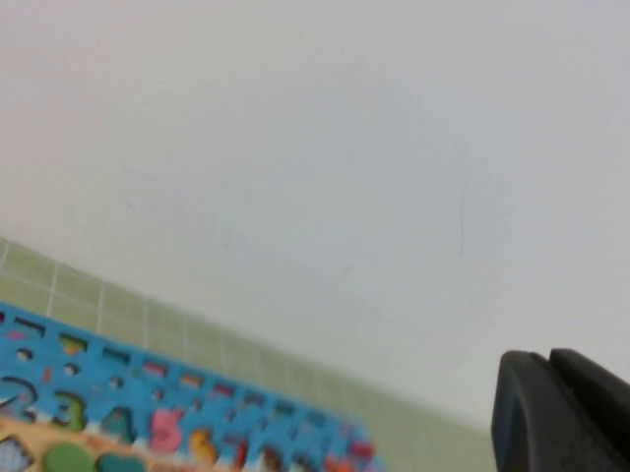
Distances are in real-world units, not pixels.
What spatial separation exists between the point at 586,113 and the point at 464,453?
486 mm

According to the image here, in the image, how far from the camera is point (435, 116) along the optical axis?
0.61m

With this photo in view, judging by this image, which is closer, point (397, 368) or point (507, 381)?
point (507, 381)

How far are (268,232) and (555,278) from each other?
392mm

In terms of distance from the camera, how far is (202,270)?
2.156 feet

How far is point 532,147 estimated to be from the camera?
26.03 inches

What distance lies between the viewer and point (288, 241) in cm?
66.3

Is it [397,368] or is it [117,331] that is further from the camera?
[397,368]

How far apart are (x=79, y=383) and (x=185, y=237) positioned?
0.20 metres

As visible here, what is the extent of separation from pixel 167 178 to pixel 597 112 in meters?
0.46

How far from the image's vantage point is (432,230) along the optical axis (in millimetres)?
699

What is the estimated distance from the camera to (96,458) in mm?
433

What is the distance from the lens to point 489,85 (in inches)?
23.90

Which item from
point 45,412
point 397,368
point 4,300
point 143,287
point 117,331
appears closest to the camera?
point 45,412

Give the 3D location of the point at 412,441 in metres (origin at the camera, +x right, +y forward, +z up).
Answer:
(0.124, 0.778, -0.258)

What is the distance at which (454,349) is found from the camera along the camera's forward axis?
0.82 metres

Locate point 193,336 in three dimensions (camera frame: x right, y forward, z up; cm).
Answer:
(-13.3, 64.4, -10.2)

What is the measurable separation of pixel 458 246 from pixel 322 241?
0.17 metres

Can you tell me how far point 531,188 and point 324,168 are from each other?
249 millimetres

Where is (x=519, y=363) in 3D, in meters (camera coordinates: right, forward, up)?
(0.036, 0.106, -0.022)

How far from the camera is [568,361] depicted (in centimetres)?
10.7

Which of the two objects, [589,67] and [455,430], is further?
[455,430]

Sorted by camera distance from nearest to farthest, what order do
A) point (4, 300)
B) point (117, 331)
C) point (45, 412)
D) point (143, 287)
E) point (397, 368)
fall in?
point (45, 412), point (4, 300), point (117, 331), point (143, 287), point (397, 368)
